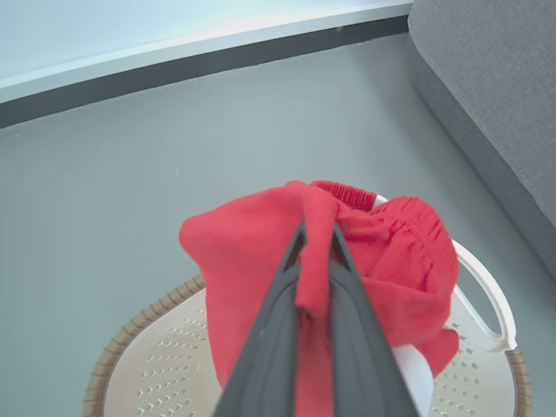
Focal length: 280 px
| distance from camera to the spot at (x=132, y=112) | 17.5 in |
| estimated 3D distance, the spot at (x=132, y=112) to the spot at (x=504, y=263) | 23.6 in |
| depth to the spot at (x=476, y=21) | 11.7 in |
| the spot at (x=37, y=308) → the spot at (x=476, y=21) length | 23.8 in |
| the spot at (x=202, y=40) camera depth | 17.5 in |
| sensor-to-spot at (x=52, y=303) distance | 13.3 in |
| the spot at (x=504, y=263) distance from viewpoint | 14.7 in |
